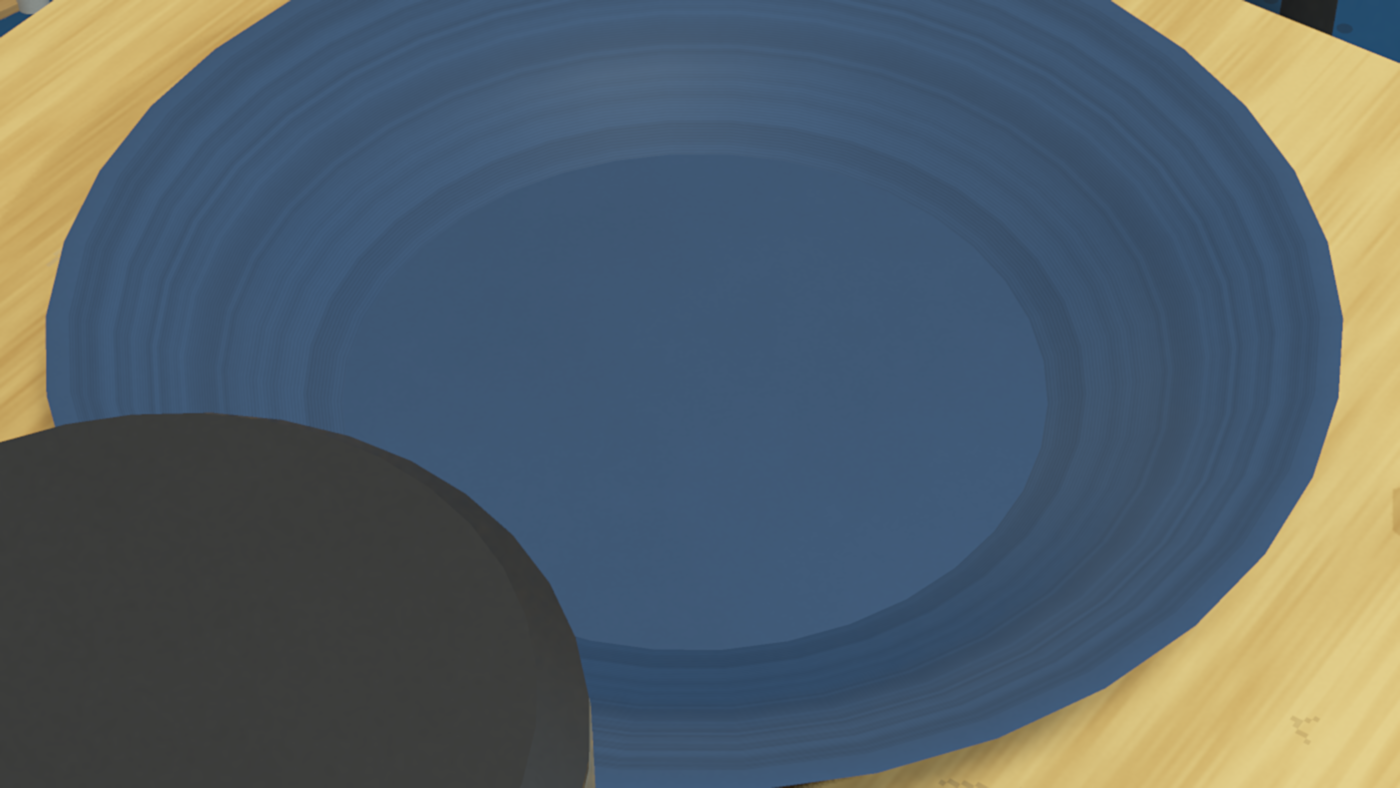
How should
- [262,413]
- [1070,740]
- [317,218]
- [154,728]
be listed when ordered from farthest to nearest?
[317,218]
[262,413]
[1070,740]
[154,728]

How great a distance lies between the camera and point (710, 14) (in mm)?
456

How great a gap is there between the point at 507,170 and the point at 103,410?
3.24 inches

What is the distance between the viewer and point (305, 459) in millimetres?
258

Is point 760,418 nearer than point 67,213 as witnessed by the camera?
Yes

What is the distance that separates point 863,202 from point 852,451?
0.05 metres

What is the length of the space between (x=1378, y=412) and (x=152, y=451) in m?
0.21

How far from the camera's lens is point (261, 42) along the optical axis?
44.0cm

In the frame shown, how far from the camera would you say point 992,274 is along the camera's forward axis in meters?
0.43

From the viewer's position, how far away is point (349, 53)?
0.44 m

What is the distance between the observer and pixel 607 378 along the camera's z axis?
41.6cm

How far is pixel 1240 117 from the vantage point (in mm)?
424

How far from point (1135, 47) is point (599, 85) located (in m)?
0.08

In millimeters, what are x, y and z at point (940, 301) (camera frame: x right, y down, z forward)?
(34, -13, 426)

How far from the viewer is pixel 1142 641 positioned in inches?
14.02

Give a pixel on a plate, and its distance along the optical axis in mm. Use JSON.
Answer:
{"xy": [750, 336], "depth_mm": 422}

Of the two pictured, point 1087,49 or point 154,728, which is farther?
point 1087,49

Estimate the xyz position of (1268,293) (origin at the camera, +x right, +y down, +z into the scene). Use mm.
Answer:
(76, -13, 403)
